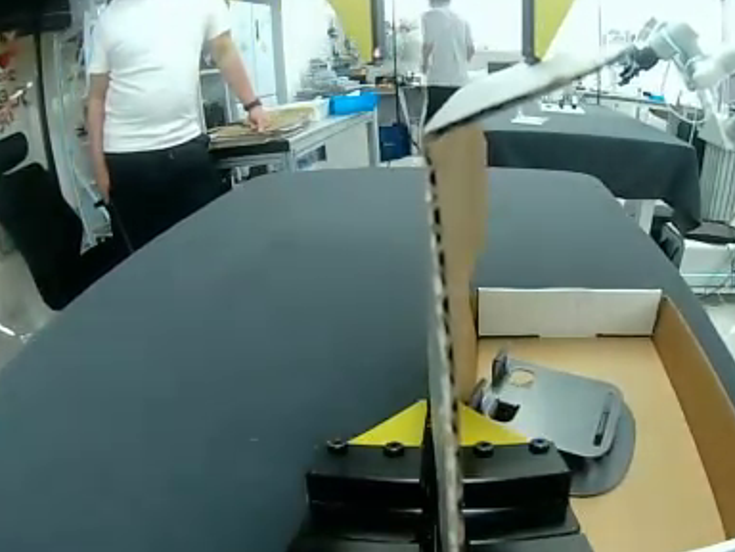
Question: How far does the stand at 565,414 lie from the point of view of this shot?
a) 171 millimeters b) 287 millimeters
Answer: a

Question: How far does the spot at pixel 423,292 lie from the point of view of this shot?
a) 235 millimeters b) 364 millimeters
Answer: b

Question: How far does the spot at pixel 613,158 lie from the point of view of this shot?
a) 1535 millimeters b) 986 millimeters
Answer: b

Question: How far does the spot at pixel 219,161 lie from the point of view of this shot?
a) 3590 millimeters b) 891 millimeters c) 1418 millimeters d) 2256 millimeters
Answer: c

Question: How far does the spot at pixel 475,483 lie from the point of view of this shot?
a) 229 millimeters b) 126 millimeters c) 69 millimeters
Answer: c

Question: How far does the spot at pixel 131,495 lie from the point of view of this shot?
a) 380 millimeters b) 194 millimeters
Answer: b

